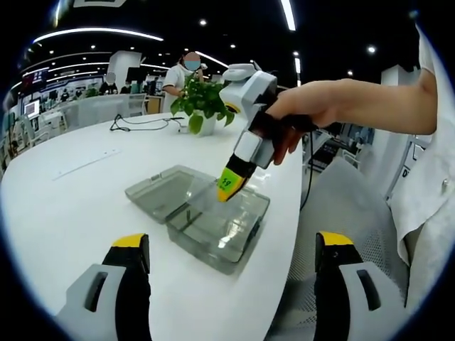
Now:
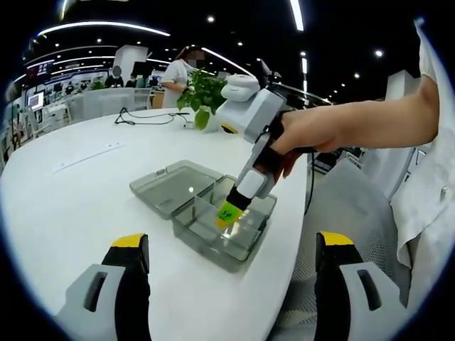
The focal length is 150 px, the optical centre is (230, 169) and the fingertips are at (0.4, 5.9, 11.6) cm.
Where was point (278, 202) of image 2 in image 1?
[271, 204]
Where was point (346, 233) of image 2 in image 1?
[345, 233]
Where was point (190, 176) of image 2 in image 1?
[183, 181]
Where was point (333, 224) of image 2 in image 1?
[331, 225]
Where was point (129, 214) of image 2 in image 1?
[124, 220]
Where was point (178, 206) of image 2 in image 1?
[172, 210]
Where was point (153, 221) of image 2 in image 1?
[149, 225]
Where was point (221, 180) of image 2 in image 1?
[214, 183]
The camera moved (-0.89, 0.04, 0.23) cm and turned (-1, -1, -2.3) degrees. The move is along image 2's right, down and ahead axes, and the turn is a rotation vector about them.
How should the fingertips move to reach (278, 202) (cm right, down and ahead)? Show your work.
Match in image 1: (271, 204)
Lens distortion: small
Without the rotation = (271, 204) rotated by (1, 1, 2.3) degrees = (272, 203)
Shift in x = 272 - 278 = -6 px, too small to triangulate
Depth by eye ≈ 33.9 cm
Right of the camera ≈ 11.4 cm
Down from the camera ≈ 7.9 cm
From the fingertips = (right, down, depth) - fingertips = (11.4, 7.9, 33.9) - (0.4, 5.9, 11.6) = (11.0, 2.0, 22.3) cm
If I closed now, would that point be between the fingertips? no
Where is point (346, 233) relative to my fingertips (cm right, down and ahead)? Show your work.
Match in image 1: (345, 233)
Lens distortion: too large to triangulate
Depth by eye ≈ 18.9 cm
Right of the camera ≈ 20.6 cm
Down from the camera ≈ 11.3 cm
From the fingertips = (right, down, depth) - fingertips = (20.6, 11.3, 18.9) - (0.4, 5.9, 11.6) = (20.2, 5.4, 7.3) cm
If I closed now, would that point be between the fingertips? no
